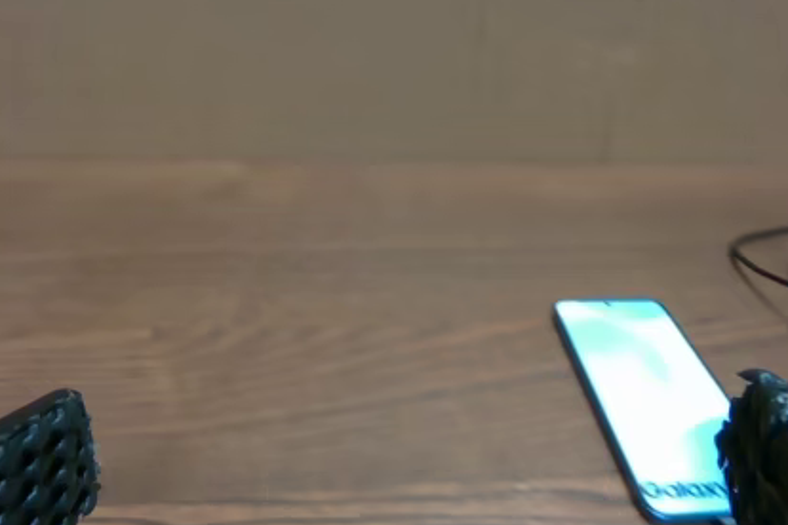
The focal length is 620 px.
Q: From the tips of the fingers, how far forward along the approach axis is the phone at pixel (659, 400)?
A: Approximately 0.184m
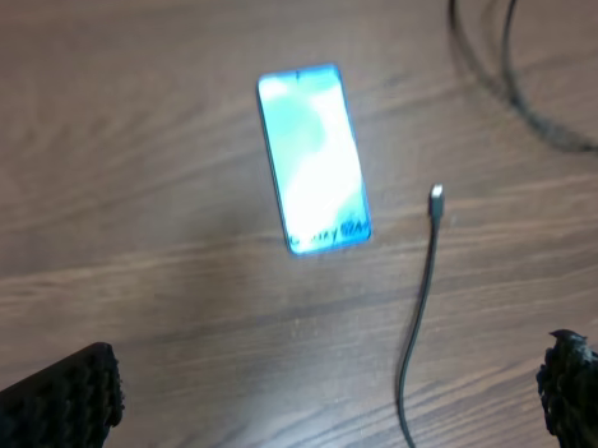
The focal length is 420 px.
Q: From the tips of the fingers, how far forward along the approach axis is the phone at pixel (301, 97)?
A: Approximately 0.303m
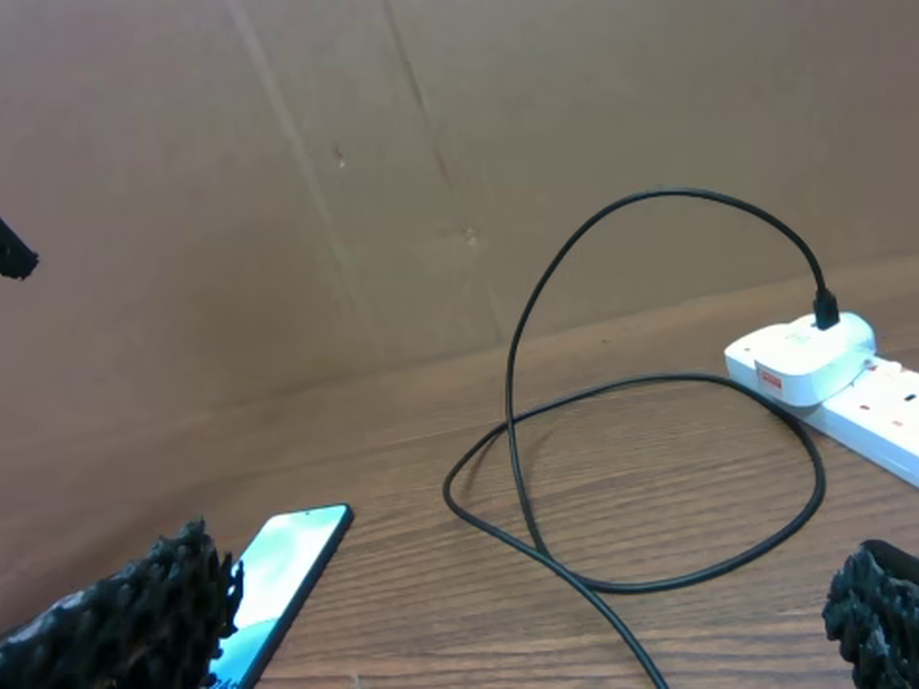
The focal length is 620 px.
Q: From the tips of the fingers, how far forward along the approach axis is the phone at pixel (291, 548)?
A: Approximately 0.259m
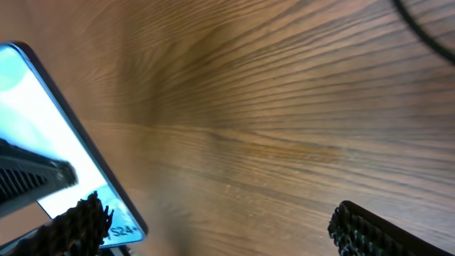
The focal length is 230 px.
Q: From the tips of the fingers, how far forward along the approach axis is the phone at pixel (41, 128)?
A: Approximately 0.058m
